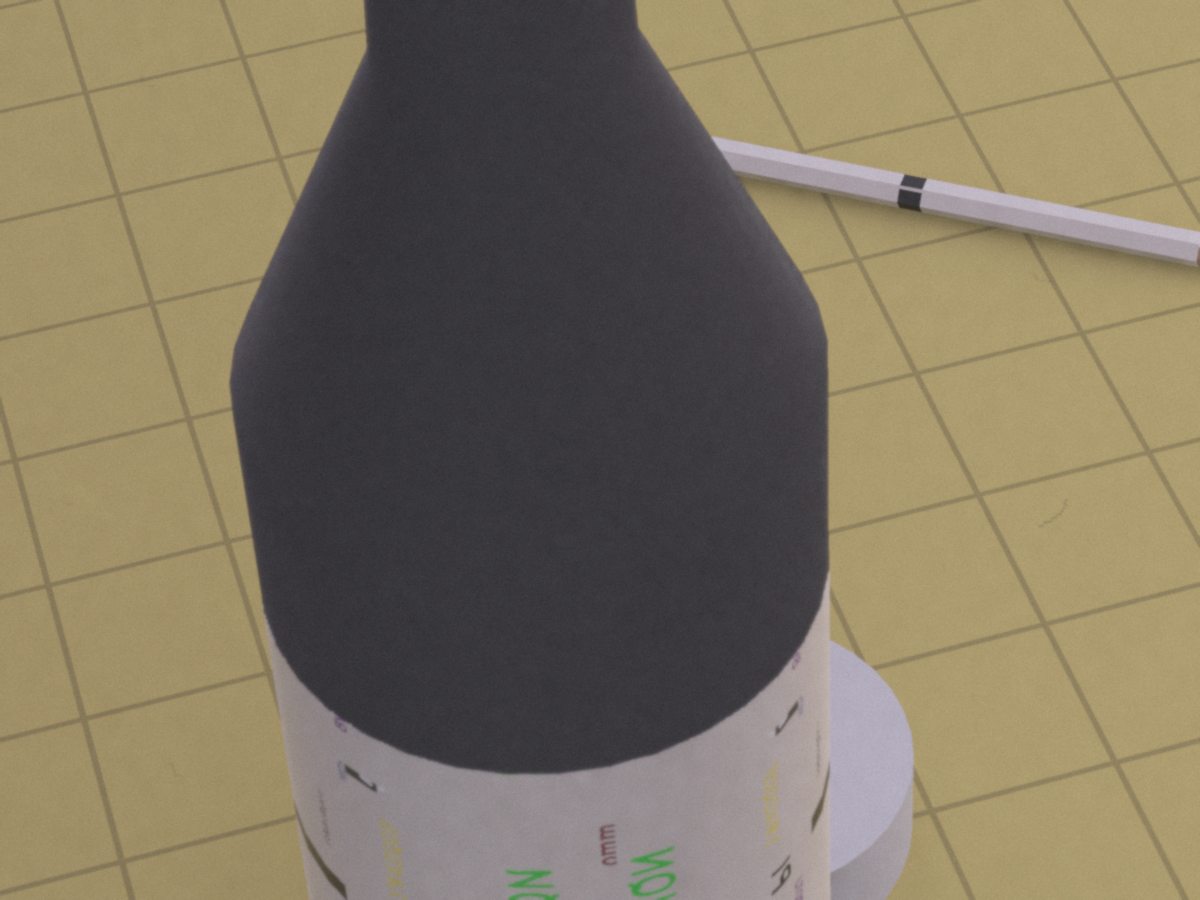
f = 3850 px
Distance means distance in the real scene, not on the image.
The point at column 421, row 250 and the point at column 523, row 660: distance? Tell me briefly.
Just about 5.6 centimeters.

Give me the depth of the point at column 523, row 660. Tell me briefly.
47.1 centimeters, roughly.

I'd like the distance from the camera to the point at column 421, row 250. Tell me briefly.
44.7 centimeters from the camera.

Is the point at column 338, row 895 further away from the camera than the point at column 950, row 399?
no

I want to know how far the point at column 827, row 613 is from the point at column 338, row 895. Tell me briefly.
Roughly 7.9 centimeters.

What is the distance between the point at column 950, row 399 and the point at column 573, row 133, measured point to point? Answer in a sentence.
It comes to 30.9 centimeters.

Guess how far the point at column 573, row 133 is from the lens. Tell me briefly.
Estimated at 44.1 centimeters.

